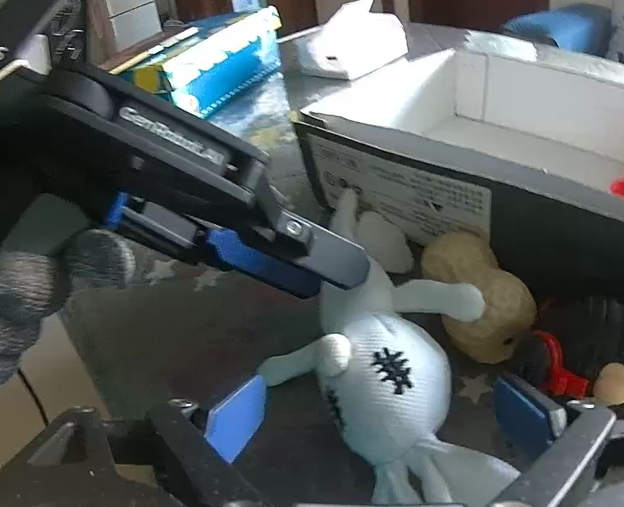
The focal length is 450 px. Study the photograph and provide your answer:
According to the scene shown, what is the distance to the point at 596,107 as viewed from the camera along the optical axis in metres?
0.297

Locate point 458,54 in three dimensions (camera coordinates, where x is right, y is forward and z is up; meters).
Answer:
(0.124, 0.359, 0.178)

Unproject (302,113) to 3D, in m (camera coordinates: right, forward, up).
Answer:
(-0.007, 0.278, 0.089)

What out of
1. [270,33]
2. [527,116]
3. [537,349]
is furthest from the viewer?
[270,33]

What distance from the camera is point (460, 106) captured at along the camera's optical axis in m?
0.388

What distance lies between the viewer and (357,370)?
16.3cm

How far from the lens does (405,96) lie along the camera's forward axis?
0.330m

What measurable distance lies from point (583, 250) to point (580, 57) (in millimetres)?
501

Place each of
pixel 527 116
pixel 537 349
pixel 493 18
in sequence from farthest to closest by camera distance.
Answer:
pixel 493 18, pixel 527 116, pixel 537 349

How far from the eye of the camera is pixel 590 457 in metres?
0.061

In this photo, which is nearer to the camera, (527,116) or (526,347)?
(526,347)

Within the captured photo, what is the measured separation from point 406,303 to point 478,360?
0.149 feet

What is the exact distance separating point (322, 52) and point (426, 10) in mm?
2248

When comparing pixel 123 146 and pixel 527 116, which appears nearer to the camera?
pixel 123 146

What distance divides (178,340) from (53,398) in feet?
0.306

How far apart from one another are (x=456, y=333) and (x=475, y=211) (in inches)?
2.61

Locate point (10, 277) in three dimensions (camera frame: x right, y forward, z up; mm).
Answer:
(-113, 141, -7)

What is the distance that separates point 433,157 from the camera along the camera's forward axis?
0.709ft

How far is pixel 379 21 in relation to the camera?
526 mm

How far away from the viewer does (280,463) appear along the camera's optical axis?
178mm

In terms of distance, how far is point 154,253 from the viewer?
31.3cm

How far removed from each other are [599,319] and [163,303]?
0.237m

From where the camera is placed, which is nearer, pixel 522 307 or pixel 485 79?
pixel 522 307
